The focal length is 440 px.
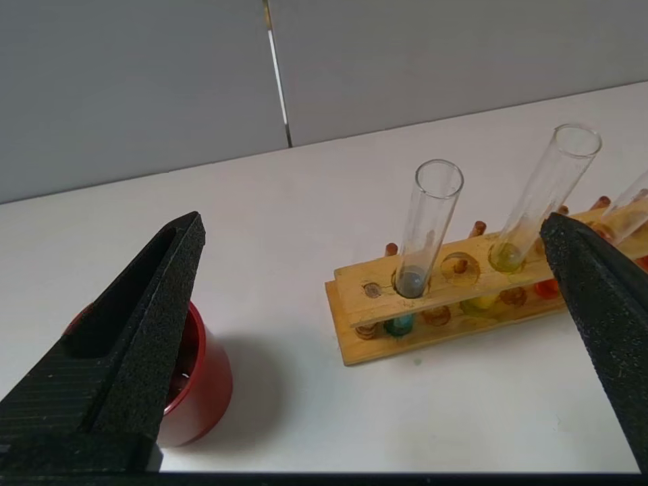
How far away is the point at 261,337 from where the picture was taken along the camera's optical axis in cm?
33.1

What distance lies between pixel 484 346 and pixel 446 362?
1.26 inches

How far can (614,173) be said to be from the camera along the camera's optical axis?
1.286 feet

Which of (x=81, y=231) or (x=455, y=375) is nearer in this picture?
(x=455, y=375)

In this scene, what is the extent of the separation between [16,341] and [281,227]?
22.3cm

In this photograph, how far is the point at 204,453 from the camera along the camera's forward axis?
0.291 meters

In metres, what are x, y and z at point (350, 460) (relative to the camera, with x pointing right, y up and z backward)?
(0.018, -0.142, -0.283)

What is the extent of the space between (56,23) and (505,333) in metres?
0.377

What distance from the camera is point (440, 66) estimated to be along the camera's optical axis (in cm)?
38.0

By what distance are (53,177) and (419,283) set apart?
1.143 ft

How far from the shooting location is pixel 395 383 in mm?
308

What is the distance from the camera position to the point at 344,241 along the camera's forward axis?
0.371 meters

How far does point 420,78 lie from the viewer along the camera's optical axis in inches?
15.27

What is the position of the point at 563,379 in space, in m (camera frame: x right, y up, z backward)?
(0.170, -0.097, -0.301)

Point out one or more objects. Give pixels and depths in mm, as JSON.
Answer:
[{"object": "table", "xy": [374, 217], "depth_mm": 382}, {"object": "darker teal tube", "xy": [429, 223], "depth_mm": 181}]

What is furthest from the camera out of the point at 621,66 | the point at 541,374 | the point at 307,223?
the point at 621,66

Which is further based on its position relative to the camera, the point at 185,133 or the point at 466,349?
the point at 185,133

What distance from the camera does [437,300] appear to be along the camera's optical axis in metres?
0.247
